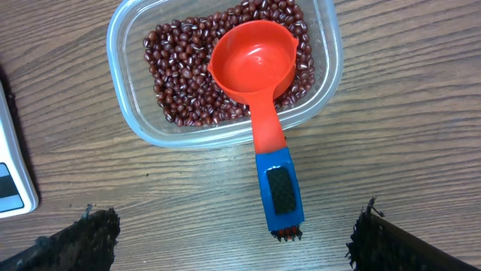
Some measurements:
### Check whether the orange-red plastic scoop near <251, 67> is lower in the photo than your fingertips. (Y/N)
N.

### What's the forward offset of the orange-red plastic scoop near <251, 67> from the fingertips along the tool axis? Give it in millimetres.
Looks like 135 millimetres.

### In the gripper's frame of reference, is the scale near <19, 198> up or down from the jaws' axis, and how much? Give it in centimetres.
It's 10.8 centimetres down.

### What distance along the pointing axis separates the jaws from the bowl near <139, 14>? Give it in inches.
Close to 5.0 inches.

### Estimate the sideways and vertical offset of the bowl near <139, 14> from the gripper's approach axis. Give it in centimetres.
Move the gripper 7.4 centimetres left and 7.7 centimetres up.

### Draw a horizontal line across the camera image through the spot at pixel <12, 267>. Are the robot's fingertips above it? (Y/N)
Y.

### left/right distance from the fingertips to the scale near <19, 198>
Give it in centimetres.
Should be 24.8 centimetres left.

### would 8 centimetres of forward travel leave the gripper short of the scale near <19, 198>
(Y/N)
Y

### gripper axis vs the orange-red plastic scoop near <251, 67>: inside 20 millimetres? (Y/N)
N

